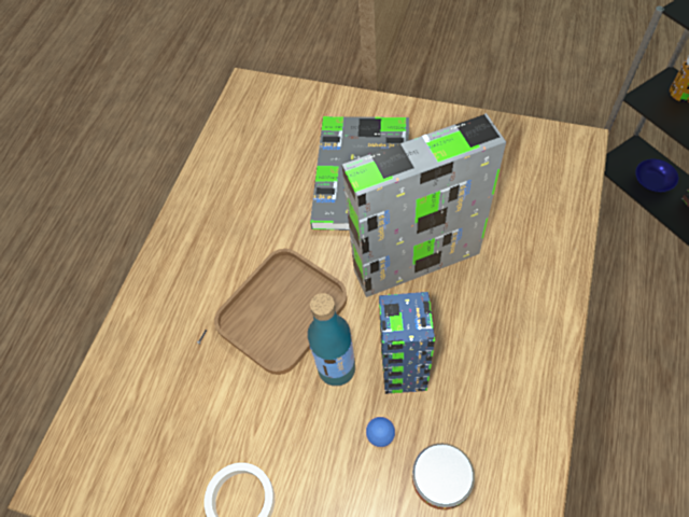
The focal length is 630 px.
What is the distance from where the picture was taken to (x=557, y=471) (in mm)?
882

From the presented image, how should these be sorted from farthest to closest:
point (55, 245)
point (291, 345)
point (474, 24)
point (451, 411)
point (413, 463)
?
point (474, 24)
point (55, 245)
point (291, 345)
point (451, 411)
point (413, 463)

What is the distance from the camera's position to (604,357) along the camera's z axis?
1.721 metres

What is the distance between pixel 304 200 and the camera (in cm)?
114.2

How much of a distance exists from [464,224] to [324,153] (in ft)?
1.103

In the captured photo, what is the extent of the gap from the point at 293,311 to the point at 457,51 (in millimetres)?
1651

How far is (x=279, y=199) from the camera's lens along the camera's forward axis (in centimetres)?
114.7

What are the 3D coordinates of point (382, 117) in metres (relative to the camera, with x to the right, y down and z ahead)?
(0.073, -0.269, 1.198)

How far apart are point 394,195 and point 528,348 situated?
0.351 m

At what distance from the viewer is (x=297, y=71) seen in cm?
234.6

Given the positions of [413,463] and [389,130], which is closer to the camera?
[413,463]

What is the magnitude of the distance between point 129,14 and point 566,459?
2.438 metres

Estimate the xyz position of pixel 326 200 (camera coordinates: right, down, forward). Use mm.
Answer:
(-32, -102, 1110)

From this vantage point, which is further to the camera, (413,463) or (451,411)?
(451,411)

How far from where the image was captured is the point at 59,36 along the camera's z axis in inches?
99.90

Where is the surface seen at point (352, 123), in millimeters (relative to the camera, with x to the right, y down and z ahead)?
(15, -258, 1196)

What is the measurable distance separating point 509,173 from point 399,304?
0.463m

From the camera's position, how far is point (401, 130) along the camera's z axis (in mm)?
1179

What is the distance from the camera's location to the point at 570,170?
113.6 centimetres

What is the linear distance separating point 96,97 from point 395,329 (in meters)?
1.981

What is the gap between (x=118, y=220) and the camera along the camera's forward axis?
2.062 m

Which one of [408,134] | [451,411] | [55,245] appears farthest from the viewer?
[55,245]

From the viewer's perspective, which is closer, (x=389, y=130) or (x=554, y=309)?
(x=554, y=309)
